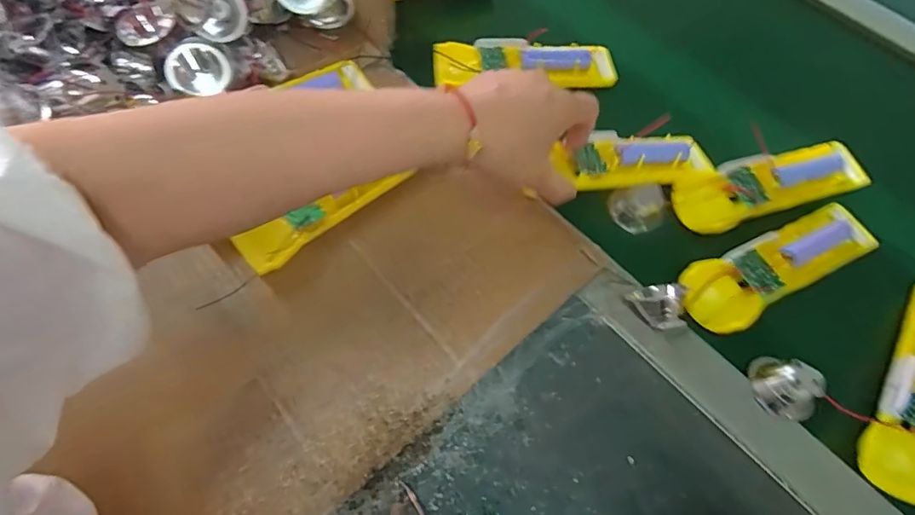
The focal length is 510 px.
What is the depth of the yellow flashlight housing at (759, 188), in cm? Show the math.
Edges: (676, 214), (854, 156)
Physical size ~ 15.3 cm
Size in the image = sqrt((854 - 676)**2 + (214 - 156)**2) = 187 px
Depth = focal length * physical size / size in the image = 510 * 15.3 / 187 = 41.7 cm
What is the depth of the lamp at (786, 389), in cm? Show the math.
Edges: (750, 386), (826, 386)
Physical size ~ 5.2 cm
Size in the image = 826 - 750 = 76 px
Depth = focal length * physical size / size in the image = 510 * 5.2 / 76 = 34.9 cm
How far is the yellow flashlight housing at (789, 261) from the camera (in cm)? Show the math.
Edges: (684, 311), (870, 232)
Physical size ~ 15.0 cm
Size in the image = sqrt((870 - 684)**2 + (311 - 232)**2) = 202 px
Depth = focal length * physical size / size in the image = 510 * 15.0 / 202 = 37.9 cm
